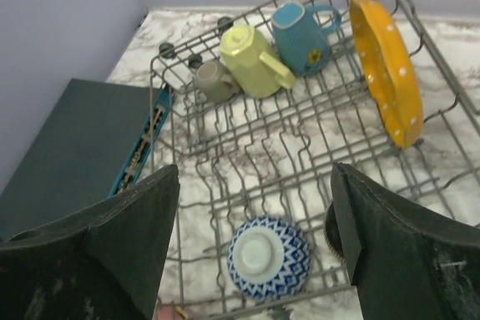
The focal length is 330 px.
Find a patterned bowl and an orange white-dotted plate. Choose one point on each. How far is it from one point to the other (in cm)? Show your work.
Patterned bowl: pixel (270, 255), depth ≈ 39.6 cm
Orange white-dotted plate: pixel (386, 63), depth ≈ 31.6 cm
Offset across the image ≈ 24.4 cm
Depth offset = 39.6 - 31.6 = 8.0 cm
Total distance = √(offset across the image² + depth offset²) = √(24.4² + 8.0²) = 25.7 cm
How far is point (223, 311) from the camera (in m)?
0.45
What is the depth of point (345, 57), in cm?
55.8
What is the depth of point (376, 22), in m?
0.33
